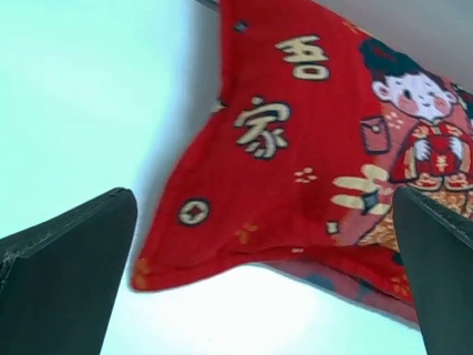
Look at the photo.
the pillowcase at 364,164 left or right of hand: right
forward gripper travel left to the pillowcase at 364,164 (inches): 8.7
